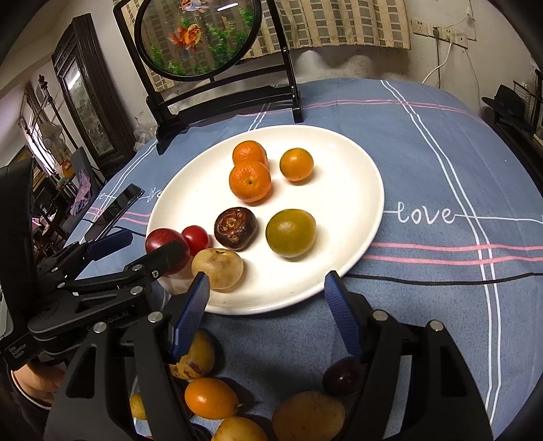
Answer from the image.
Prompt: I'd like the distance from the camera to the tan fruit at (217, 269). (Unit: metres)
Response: From the lens, the tan fruit at (217, 269) is about 0.148 m away.

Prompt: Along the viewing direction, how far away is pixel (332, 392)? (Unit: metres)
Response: Pixel (332, 392) lies at roughly 0.091 m from the camera.

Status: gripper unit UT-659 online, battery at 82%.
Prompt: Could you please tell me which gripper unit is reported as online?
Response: Unit UT-659.

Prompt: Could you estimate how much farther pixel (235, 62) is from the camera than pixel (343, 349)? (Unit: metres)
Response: The extra depth of pixel (235, 62) over pixel (343, 349) is 0.216 m.

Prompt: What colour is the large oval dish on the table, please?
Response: The large oval dish is white.

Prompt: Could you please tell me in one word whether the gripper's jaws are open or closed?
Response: Open.

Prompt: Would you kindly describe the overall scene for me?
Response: A black gripper reaches over a table covered with a blue patterned cloth. An oval dish holds several round, fruit-like items, and more of them lie on the cloth in front of it. Behind the dish are a round framed picture on a dark stand and some dark wooden furniture.

